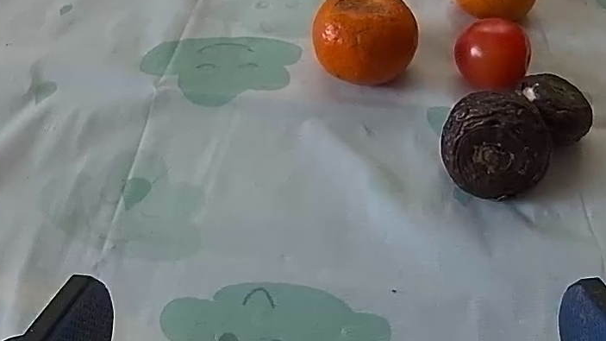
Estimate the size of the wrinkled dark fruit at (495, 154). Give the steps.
Physical size ≈ 3.6 cm
Opposite edges: (492, 198), (500, 91)
Size in the image = √((500 − 492)² + (198 − 91)²) = 107 px
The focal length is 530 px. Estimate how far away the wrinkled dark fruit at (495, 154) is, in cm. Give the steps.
Depth = focal length × physical size ÷ size in the image = 530 × 3.6 ÷ 107 = 17.8 cm
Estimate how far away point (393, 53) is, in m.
0.201
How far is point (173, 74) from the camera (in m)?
0.221
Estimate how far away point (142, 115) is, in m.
0.207
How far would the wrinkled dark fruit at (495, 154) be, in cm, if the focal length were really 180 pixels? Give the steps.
Depth = focal length × physical size ÷ size in the image = 180 × 3.6 ÷ 107 = 6.1 cm
